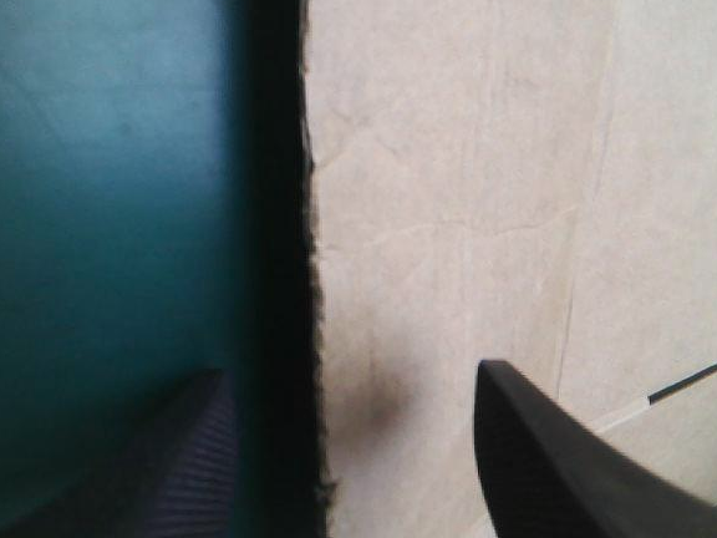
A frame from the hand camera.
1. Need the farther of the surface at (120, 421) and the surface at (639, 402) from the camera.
surface at (639, 402)
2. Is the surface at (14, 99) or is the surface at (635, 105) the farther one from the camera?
surface at (635, 105)
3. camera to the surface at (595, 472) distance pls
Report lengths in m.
0.079
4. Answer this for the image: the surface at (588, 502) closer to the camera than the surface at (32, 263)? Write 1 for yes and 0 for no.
1
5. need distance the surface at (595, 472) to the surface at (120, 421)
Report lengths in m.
0.082
